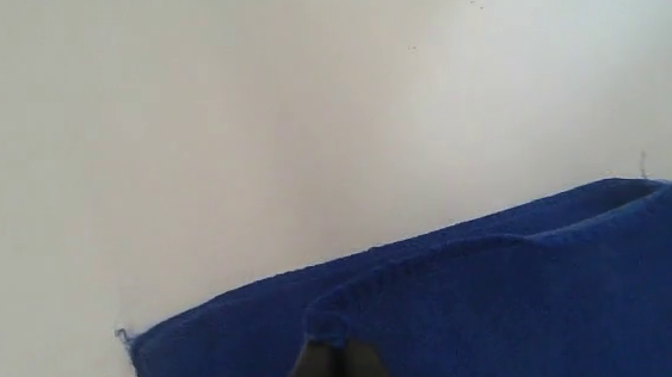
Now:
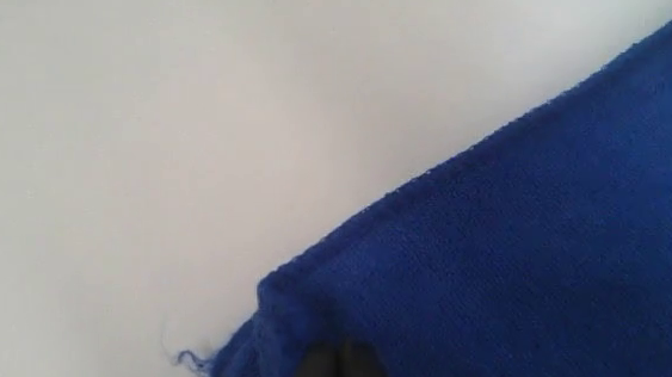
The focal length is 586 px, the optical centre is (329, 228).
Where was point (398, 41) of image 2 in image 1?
[293, 145]
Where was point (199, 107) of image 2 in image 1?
[152, 139]
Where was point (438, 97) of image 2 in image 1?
[305, 189]
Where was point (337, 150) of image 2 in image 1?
[234, 199]
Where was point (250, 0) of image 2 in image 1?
[208, 80]
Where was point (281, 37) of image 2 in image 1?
[221, 113]
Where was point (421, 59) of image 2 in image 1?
[303, 162]
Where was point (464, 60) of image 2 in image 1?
[328, 172]
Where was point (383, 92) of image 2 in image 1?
[274, 174]
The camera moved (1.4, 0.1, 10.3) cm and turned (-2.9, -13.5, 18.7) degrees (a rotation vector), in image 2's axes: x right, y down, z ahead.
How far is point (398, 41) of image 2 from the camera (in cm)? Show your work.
Same point in image 1: (293, 145)
Lens distortion: small
With the camera's turn undone = (293, 145) rotated by (2.9, 13.5, -18.7) degrees = (400, 108)
Parallax in y = 108 − 41 = 67 px
Pixels from centre = 108 − 228 = -120 px
Depth = (focal length × move down − pixels from centre × move ahead) / parallax = (586 × 0.1 − (-120) × 10.3) / 67 = (58.6 − (-1236)) / 67 = 1294.6 / 67 = 19.3 cm
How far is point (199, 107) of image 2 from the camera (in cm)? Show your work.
Same point in image 1: (152, 139)
Lens distortion: small
With the camera's turn undone = (152, 139) rotated by (2.9, 13.5, -18.7) degrees = (269, 151)
Parallax in x = 269 − 199 = 70 px
Pixels from centre = 269 − 329 = -60 px
Depth = (focal length × move right − pixels from centre × move ahead) / parallax = (586 × 1.4 − (-60) × 10.3) / 70 = (820.4 − (-618)) / 70 = 1438.4 / 70 = 20.5 cm
